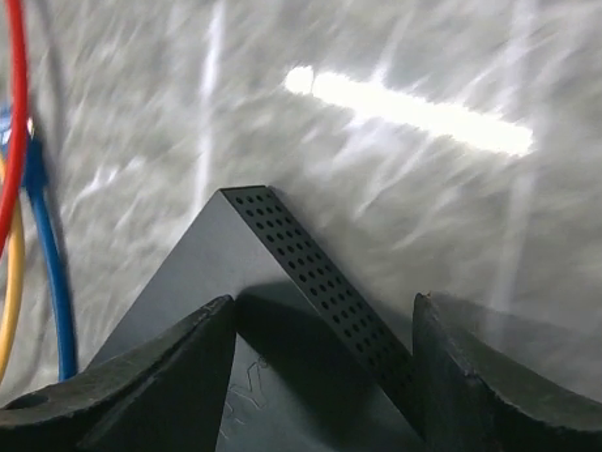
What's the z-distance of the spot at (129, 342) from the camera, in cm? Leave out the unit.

18.1

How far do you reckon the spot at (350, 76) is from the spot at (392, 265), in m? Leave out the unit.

0.057

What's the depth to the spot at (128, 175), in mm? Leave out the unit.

206

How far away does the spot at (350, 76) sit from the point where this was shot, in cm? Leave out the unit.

15.2

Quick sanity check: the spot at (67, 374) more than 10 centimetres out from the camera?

yes

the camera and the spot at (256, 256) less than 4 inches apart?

no

